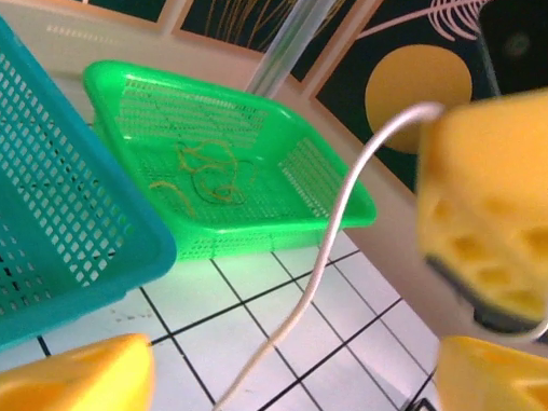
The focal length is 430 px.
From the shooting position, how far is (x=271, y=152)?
720 mm

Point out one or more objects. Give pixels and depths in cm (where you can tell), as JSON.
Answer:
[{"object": "green basket", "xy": [298, 194], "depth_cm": 69.1}, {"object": "yellow-orange cable", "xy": [207, 173]}]

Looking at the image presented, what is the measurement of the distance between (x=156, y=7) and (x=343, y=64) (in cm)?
33.6

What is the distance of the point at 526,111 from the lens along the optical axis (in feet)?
0.268

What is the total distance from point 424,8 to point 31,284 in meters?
0.662

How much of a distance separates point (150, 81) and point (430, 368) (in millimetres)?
528

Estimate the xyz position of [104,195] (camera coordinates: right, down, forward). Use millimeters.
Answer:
(-137, -8, 348)

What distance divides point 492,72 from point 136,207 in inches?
10.39

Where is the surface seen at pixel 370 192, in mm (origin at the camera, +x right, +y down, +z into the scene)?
(172, -23, 756)

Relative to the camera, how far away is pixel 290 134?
0.705 metres

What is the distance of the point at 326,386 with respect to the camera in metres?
0.451

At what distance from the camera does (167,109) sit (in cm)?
56.8

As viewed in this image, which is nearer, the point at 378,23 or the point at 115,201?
the point at 115,201

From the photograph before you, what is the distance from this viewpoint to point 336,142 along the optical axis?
0.791 m

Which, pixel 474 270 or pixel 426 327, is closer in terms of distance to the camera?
pixel 474 270

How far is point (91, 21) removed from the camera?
55.3cm

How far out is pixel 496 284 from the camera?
107mm

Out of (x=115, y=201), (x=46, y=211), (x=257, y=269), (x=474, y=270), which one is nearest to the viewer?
(x=474, y=270)
